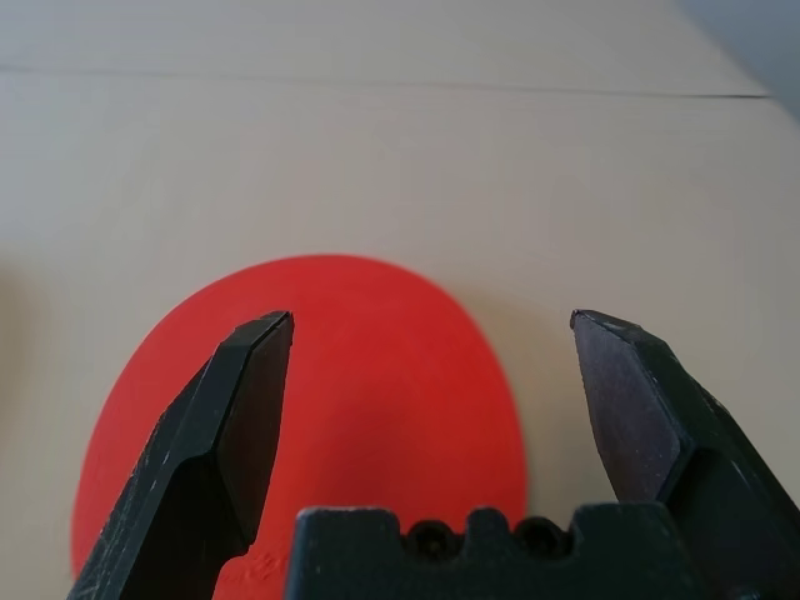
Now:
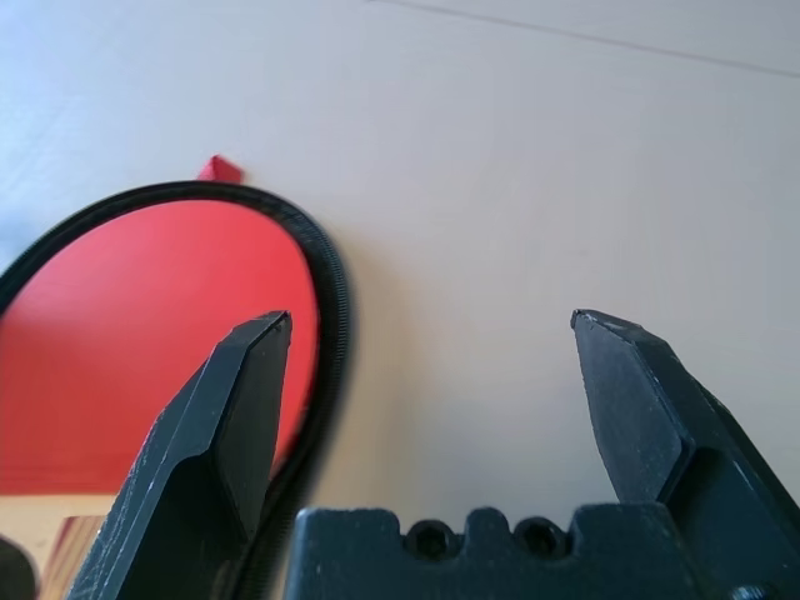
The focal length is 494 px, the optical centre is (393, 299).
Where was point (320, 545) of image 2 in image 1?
on the gripper
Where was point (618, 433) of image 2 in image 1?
on the gripper
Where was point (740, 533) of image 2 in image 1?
on the gripper
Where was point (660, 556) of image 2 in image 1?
on the gripper
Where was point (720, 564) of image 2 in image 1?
on the gripper
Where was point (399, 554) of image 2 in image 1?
on the gripper
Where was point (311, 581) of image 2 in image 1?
on the gripper
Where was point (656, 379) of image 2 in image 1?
on the gripper
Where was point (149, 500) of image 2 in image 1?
on the gripper
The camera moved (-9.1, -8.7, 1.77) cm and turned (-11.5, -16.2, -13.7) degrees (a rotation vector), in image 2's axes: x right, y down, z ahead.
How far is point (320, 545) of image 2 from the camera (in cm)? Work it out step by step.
In image 1: it moves with the camera, so can't triangulate
Estimated depth ~ 5.8 cm
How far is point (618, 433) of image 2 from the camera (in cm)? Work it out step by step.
In image 1: it moves with the camera, so can't triangulate
Estimated depth ~ 9.7 cm
